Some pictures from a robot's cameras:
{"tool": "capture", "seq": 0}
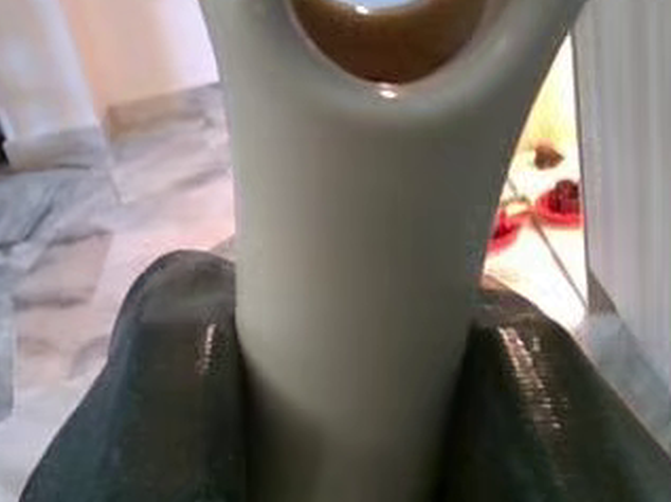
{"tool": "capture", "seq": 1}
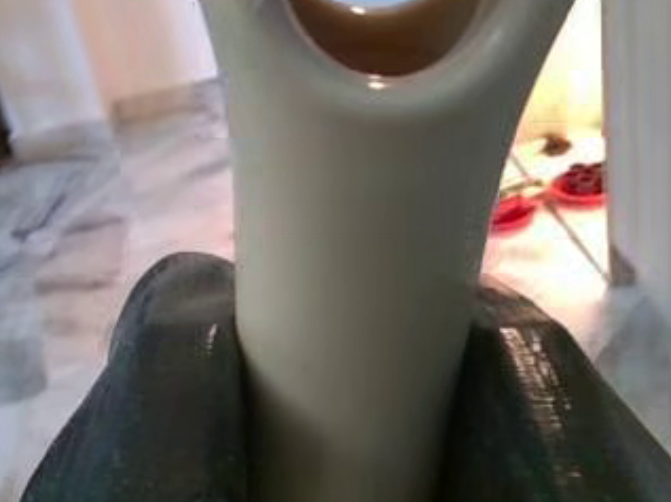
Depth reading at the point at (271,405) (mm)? 74 millimeters.
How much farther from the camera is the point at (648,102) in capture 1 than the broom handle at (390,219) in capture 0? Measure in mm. 1170 millimeters.
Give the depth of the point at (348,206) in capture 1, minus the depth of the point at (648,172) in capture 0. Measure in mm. -1012 millimeters.
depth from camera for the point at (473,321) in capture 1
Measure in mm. 80 millimeters.
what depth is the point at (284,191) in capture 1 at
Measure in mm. 64 millimeters.
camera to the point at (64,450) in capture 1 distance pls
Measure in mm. 70 millimeters.
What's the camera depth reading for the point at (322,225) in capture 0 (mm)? 64 millimeters.
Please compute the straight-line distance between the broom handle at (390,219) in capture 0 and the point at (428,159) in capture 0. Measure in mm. 5 millimeters.
